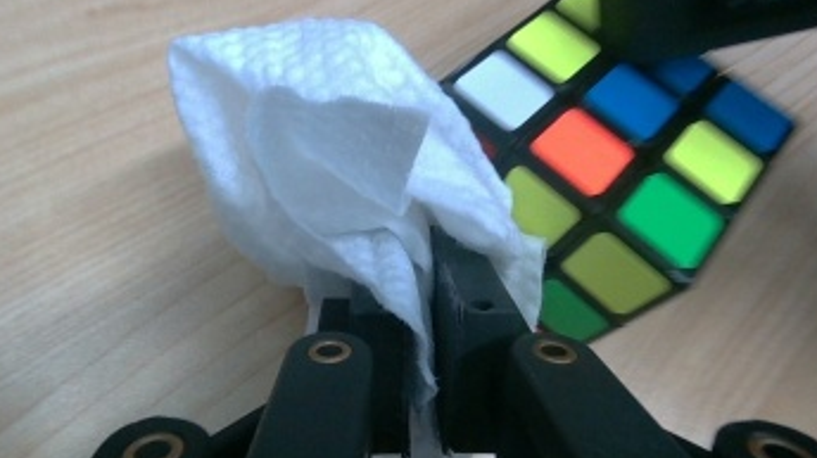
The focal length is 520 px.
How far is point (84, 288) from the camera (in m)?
0.124
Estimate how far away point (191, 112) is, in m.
0.082
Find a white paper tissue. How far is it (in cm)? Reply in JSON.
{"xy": [340, 157], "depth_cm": 7.8}
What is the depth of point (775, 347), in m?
0.147
